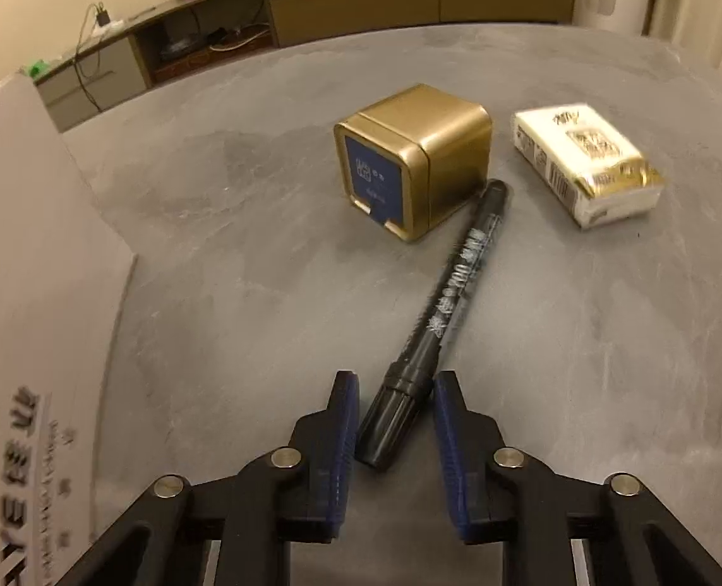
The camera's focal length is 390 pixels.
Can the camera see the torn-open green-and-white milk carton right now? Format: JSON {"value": false}
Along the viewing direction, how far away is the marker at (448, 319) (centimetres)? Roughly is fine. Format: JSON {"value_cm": 13}
